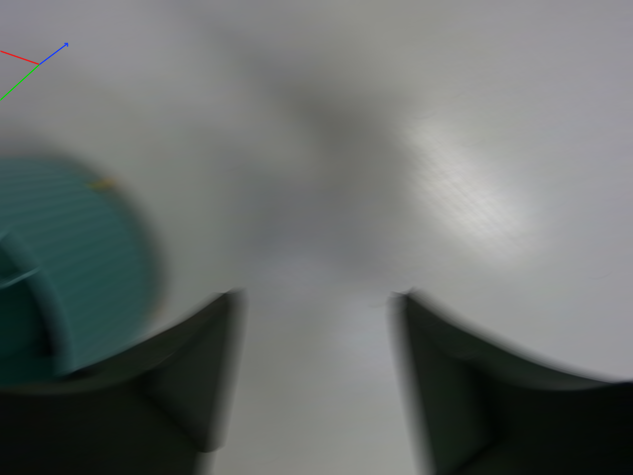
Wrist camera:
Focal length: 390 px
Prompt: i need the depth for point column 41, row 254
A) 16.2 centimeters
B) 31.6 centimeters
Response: A

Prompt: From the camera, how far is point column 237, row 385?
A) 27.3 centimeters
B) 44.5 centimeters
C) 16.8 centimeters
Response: A

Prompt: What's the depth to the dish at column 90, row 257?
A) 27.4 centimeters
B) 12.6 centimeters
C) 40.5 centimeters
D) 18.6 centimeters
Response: D

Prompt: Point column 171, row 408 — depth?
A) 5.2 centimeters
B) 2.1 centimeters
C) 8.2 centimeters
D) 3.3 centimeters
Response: C

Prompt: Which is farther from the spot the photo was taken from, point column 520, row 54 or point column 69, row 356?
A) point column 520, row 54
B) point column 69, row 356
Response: A

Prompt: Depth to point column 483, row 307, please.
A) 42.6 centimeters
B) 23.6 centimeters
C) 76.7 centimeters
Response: B

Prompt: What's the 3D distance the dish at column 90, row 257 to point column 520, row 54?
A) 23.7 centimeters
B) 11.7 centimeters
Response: A

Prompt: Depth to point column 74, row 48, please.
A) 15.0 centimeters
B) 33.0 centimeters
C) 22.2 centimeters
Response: C

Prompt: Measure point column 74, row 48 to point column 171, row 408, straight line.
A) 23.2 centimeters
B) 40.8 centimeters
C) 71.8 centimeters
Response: A

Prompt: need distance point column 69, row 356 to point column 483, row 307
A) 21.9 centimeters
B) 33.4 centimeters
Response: A

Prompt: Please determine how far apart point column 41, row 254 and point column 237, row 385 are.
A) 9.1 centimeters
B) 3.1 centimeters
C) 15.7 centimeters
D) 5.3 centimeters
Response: C

